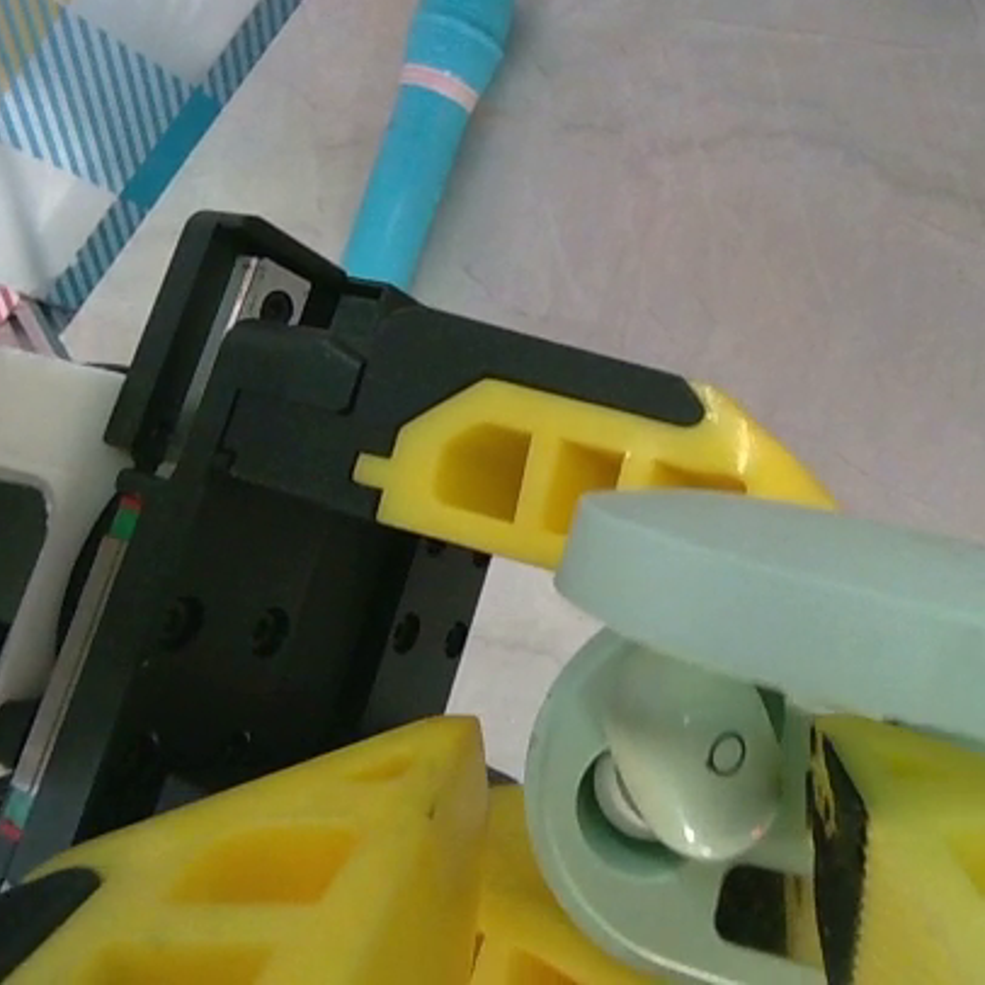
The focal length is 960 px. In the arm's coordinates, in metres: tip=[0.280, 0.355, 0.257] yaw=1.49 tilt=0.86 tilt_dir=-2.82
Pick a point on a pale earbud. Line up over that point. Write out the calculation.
Pale earbud: at (702, 755)
Spot straight below the gripper: (644, 765)
Error right in the image: about 0.006 m
Error up in the image: about 0.000 m
Image right, in the arm's axes = (cos(yaw), sin(yaw)) = (cos(1.49), sin(1.49)) = (0.081, 0.997)
Image up, in the arm's axes = (-sin(yaw), cos(yaw)) = (-0.997, 0.081)
Move = error right * image right + error up * image up = 0.006 * (0.081, 0.997) + 0.000 * (-0.997, 0.081) = (0.000, 0.006) m
Goal = tip + move = (0.280, 0.355) + (0.000, 0.006) = (0.280, 0.361) m
Distance to move = sqrt(0.000^2 + 0.006^2) = 0.006 m
Already lined up (within 0.02 m)? 0.006 < 0.02, so yes
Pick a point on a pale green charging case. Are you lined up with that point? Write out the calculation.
Pale green charging case: at (593, 877)
Spot straight below the gripper: (644, 765)
Error right in the image: about -0.007 m
Error up in the image: about -0.011 m
Image right, in the arm's axes = (cos(yaw), sin(yaw)) = (cos(1.49), sin(1.49)) = (0.081, 0.997)
Image up, in the arm's axes = (-sin(yaw), cos(yaw)) = (-0.997, 0.081)
Move = error right * image right + error up * image up = -0.007 * (0.081, 0.997) + (-0.011) * (-0.997, 0.081) = (0.010, -0.008) m
Goal = tip + move = (0.280, 0.355) + (0.010, -0.008) = (0.290, 0.347) m
Distance to move = sqrt(0.010^2 + (-0.008)^2) = 0.013 m
Lined up (within 0.02 m)? 0.013 < 0.02, so yes
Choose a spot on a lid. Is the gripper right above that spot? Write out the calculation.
Lid: at (932, 634)
Spot straight below the gripper: (644, 765)
Error right in the image: about 0.031 m
Error up in the image: about 0.010 m
Image right, in the arm's axes = (cos(yaw), sin(yaw)) = (cos(1.49), sin(1.49)) = (0.081, 0.997)
Image up, in the arm's axes = (-sin(yaw), cos(yaw)) = (-0.997, 0.081)
Move = error right * image right + error up * image up = 0.031 * (0.081, 0.997) + 0.010 * (-0.997, 0.081) = (-0.007, 0.032) m
Goal = tip + move = (0.280, 0.355) + (-0.007, 0.032) = (0.273, 0.387) m
Distance to move = sqrt((-0.007)^2 + 0.032^2) = 0.033 m
Lined up (within 0.02 m)? 0.033 >= 0.02, so no
